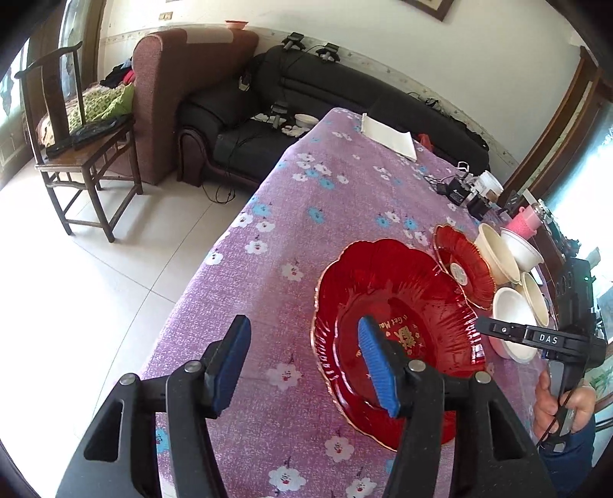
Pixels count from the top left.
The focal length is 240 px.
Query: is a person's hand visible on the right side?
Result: yes, holding a black device
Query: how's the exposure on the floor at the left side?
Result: very bright, close to washed out
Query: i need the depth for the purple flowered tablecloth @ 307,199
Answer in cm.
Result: Around 29.0 centimeters.
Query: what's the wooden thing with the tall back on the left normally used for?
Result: It's a chair, so it's for sitting on.
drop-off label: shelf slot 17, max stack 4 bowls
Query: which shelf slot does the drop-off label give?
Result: The label gives shelf slot 17.
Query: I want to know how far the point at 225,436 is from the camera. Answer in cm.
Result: Around 11.8 centimeters.
